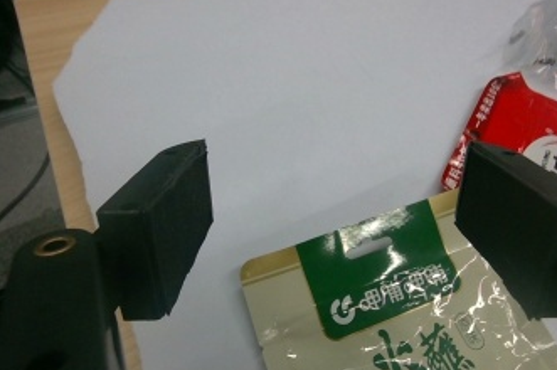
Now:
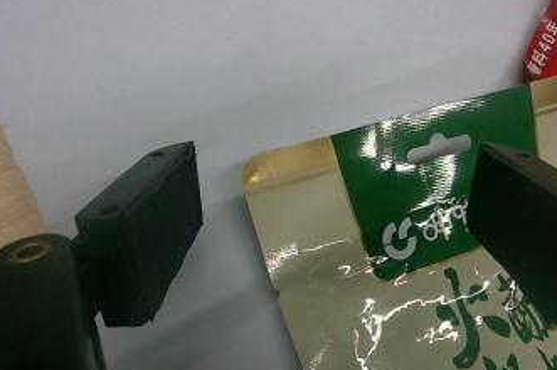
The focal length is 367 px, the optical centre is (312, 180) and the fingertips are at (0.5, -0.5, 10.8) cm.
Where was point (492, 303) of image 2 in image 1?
[415, 355]
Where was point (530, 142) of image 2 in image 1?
[437, 237]
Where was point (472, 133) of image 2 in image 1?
[391, 235]
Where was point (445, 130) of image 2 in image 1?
[372, 234]
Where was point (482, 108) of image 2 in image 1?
[399, 216]
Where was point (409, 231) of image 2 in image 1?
[349, 304]
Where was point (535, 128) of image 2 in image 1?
[438, 228]
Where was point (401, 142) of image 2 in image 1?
[342, 244]
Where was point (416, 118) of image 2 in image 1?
[354, 227]
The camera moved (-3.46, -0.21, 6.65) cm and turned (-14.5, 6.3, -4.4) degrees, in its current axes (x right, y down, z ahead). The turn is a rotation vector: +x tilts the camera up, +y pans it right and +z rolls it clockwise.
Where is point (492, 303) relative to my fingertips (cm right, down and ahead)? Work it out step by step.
Same point in image 1: (415, 355)
Lens distortion: small
Without the rotation = (415, 355) rotated by (14.5, -6.3, 4.4) degrees = (357, 254)
Disparity in x = 357 − 492 = -135 px
Pixels from centre = 357 − 312 = 45 px
Depth = (focal length × move right − pixels from centre × move ahead) ÷ disparity = (367 × (-3.46) − 45 × 6.65) ÷ (-135) = (-1269.82 − 299.25) ÷ (-135) = -1569.07 ÷ (-135) = 11.6 cm
Right of the camera = (x − centre x) × depth ÷ focal length = (492 − 312) × 11.6 ÷ 367 = 5.7 cm
Down from the camera = (y − centre y) × depth ÷ focal length = (303 − 180) × 11.6 ÷ 367 = 3.9 cm
Offset = (right, down, depth) − fingertips = (5.7, 3.9, 11.6) − (0.5, -0.5, 10.8) = (5.2, 4.4, 0.8) cm
Is that point where the fingertips would close? no
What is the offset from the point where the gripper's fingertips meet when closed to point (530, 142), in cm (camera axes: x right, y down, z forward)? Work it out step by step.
Same point in image 1: (437, 237)
Lens distortion: small
Without the rotation = (437, 237) rotated by (14.5, -6.3, 4.4) degrees = (391, 151)
Disparity in x = 391 − 530 = -139 px
Pixels from centre = 391 − 312 = 79 px
Depth = (focal length × move right − pixels from centre × move ahead) ÷ disparity = (367 × (-3.46) − 79 × 6.65) ÷ (-139) = (-1269.82 − 525.35) ÷ (-139) = -1795.17 ÷ (-139) = 12.9 cm
Right of the camera = (x − centre x) × depth ÷ focal length = (530 − 312) × 12.9 ÷ 367 = 7.7 cm
Down from the camera = (y − centre y) × depth ÷ focal length = (142 − 180) × 12.9 ÷ 367 = -1.3 cm
Offset = (right, down, depth) − fingertips = (7.7, -1.3, 12.9) − (0.5, -0.5, 10.8) = (7.2, -0.8, 2.1) cm
Is that point where the fingertips would close? no
